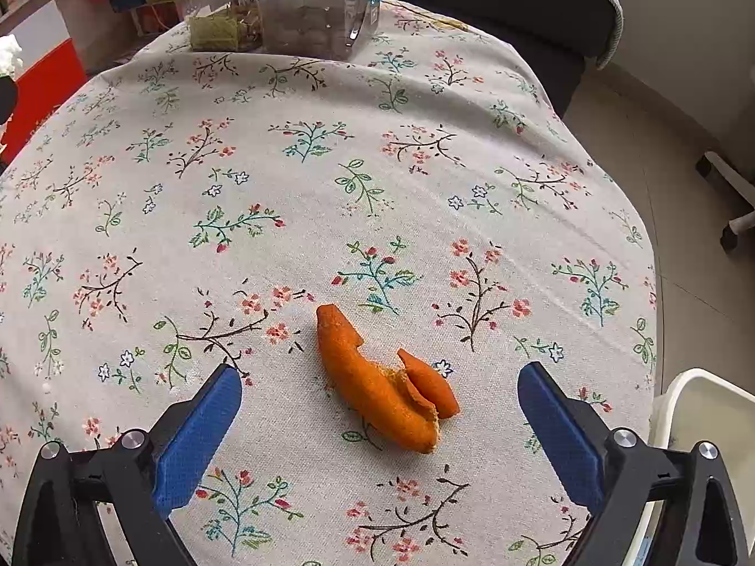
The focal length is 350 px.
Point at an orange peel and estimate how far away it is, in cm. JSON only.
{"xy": [396, 402], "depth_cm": 12.3}
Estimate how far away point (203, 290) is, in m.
0.156
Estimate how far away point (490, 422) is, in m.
0.138
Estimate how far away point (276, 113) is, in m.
0.219
